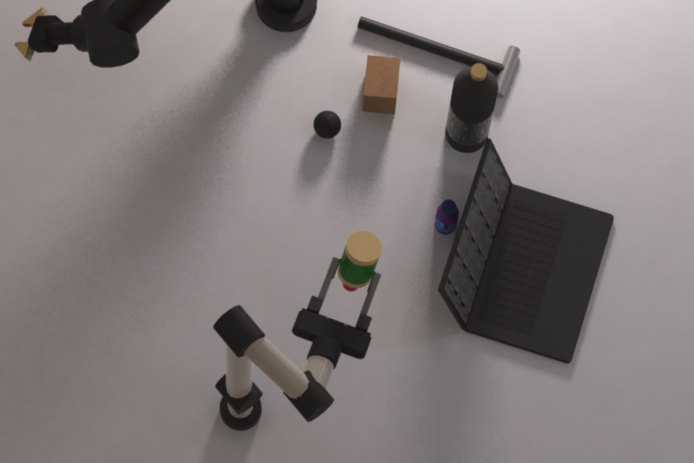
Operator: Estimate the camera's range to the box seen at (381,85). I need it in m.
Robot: 4.25 metres
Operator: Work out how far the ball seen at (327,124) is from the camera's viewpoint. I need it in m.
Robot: 4.25 metres
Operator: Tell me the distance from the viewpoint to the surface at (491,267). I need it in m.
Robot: 4.20 metres
